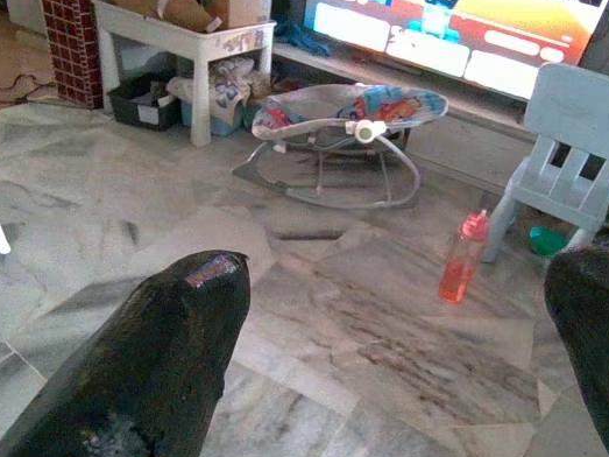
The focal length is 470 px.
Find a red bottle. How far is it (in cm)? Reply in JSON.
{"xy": [461, 258], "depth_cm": 124.5}
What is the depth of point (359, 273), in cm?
133.2
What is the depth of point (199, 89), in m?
1.67
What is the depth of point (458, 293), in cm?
129.4
